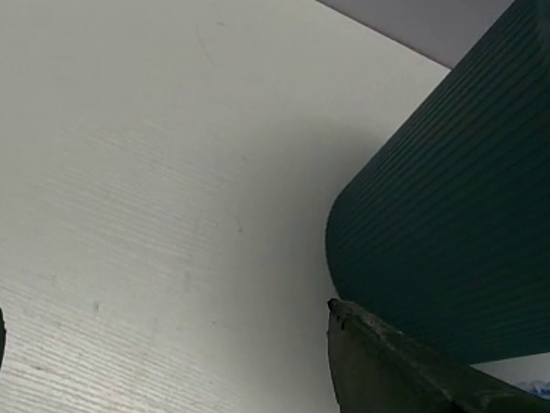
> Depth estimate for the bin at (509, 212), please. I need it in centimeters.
29 cm from the camera.
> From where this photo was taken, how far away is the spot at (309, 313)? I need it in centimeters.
It's roughly 42 cm from the lens.
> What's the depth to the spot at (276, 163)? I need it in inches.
Maybe 18 in.
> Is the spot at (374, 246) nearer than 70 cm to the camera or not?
yes
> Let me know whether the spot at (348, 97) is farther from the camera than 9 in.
yes
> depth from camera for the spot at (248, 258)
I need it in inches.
It's roughly 16 in from the lens.
